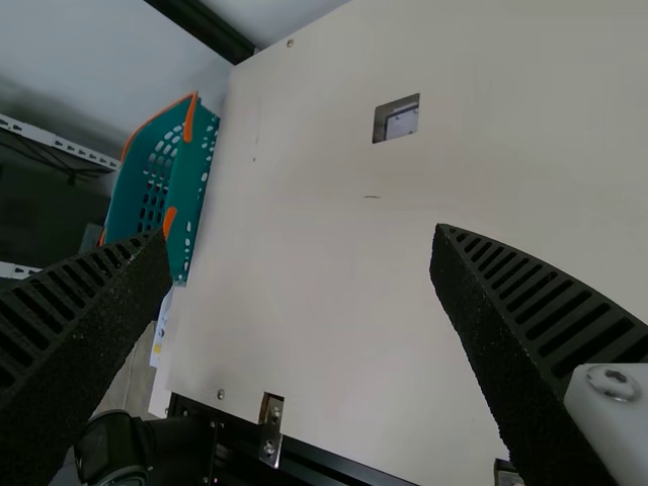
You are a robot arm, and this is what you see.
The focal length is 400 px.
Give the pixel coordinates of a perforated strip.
(62,142)

